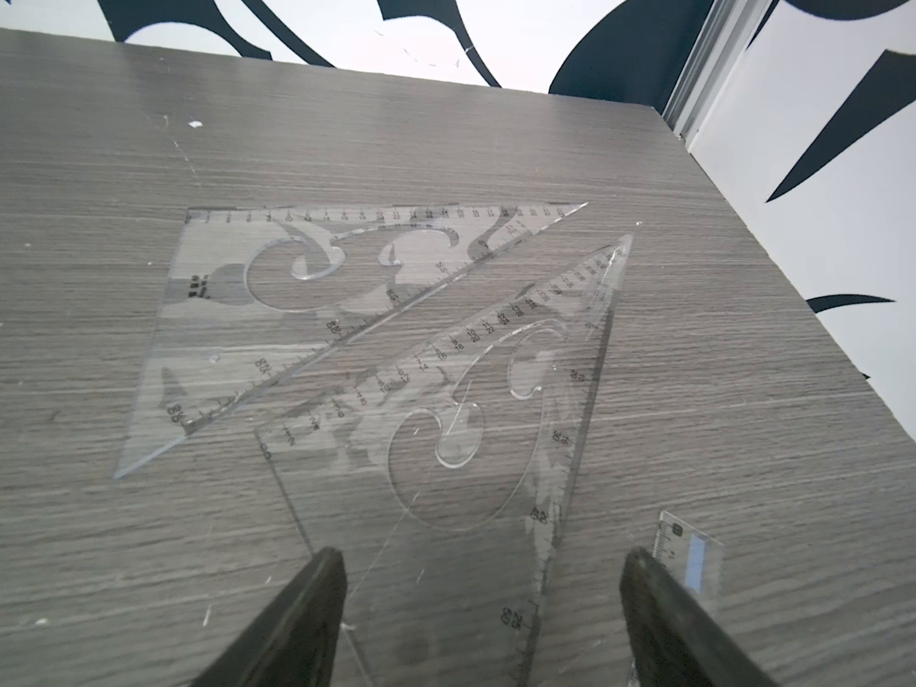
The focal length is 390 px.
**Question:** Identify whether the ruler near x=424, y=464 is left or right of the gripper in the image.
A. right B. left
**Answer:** B

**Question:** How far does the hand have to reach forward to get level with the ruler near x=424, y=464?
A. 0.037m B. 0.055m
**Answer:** B

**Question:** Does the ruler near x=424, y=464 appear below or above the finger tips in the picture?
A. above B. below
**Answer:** A

